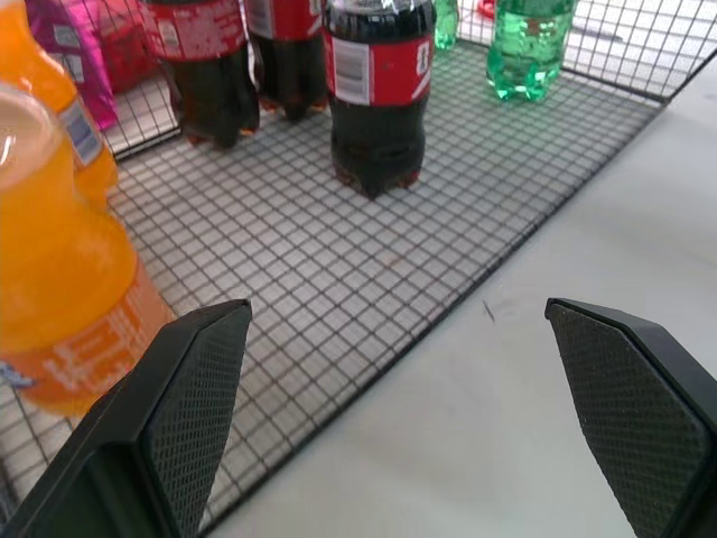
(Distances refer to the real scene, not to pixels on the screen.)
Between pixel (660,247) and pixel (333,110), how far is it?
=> 0.21 metres.
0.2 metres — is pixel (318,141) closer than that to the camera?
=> No.
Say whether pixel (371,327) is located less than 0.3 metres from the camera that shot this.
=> Yes.
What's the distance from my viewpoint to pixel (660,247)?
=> 0.25 metres.
